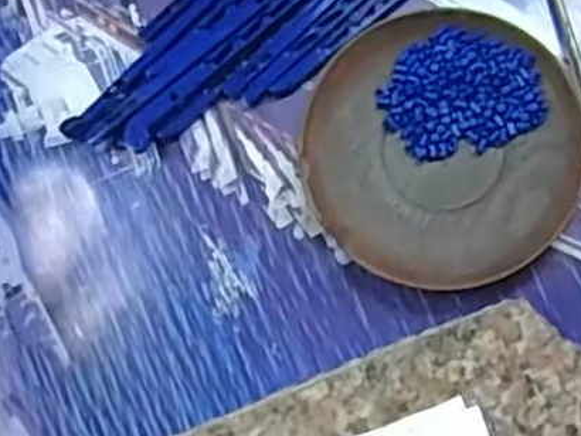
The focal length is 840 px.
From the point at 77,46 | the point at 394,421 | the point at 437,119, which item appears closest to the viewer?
the point at 394,421

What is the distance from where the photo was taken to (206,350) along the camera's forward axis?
35.1 centimetres

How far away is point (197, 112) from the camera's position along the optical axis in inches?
14.42

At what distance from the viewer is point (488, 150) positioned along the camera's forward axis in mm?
344

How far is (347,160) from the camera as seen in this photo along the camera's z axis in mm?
347

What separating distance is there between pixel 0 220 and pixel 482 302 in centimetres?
20.3

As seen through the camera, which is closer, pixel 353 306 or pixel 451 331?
pixel 451 331

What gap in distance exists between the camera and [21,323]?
36.3 cm

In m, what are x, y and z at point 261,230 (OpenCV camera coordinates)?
(-0.011, 0.004, 0.356)

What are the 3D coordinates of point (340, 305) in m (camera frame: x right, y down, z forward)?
(0.021, 0.035, 0.346)

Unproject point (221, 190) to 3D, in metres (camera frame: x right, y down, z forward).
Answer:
(-0.028, -0.012, 0.362)

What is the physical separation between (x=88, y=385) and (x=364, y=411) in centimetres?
11.3

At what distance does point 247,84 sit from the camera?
36.7cm

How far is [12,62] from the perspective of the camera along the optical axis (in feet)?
1.268

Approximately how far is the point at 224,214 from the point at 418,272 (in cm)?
8.6

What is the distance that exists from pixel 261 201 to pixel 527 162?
0.113m

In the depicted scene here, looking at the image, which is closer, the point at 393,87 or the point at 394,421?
the point at 394,421

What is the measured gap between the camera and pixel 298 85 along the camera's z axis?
364 millimetres

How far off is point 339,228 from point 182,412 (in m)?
0.093

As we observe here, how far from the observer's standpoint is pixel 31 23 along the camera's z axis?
15.27 inches

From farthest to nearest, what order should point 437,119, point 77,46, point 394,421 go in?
point 77,46 > point 437,119 > point 394,421

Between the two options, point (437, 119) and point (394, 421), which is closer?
point (394, 421)

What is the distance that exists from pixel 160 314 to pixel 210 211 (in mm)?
45
